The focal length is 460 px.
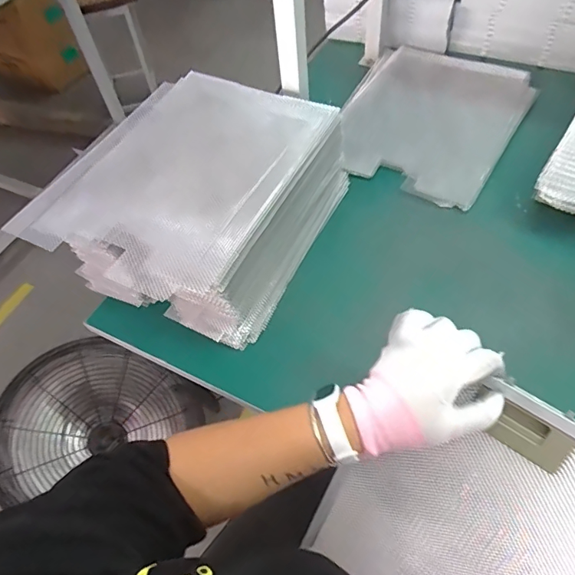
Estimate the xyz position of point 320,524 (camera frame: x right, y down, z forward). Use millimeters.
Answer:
(40, 286, 546)

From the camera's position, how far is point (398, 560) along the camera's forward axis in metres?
0.519

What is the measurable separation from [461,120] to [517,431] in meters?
0.573

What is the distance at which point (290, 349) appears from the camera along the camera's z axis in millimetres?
725

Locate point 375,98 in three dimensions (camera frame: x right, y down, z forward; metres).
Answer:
(0.157, -0.336, 0.847)

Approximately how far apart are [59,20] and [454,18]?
5.936 ft

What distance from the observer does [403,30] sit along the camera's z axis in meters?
0.933

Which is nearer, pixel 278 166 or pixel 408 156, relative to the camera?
pixel 278 166

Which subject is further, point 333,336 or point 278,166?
point 333,336

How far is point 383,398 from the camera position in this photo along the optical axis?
0.400 meters

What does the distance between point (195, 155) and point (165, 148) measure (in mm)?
43

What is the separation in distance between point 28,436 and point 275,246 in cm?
73.3

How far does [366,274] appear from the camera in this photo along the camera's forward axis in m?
0.714

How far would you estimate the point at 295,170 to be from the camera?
1.936 feet

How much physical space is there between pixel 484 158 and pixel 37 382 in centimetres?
94.8

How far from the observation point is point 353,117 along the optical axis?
81.2 centimetres

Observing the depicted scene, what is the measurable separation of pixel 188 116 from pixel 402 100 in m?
0.402

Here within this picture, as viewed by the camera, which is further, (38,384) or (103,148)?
(38,384)

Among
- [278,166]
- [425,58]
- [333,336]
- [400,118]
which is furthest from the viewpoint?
[425,58]

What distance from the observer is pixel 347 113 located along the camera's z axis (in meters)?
0.823

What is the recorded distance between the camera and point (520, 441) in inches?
15.82

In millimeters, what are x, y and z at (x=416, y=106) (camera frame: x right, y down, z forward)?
(226, -313, 824)

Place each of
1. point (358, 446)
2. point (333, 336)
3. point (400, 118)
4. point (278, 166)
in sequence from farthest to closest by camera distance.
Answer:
point (400, 118)
point (333, 336)
point (278, 166)
point (358, 446)
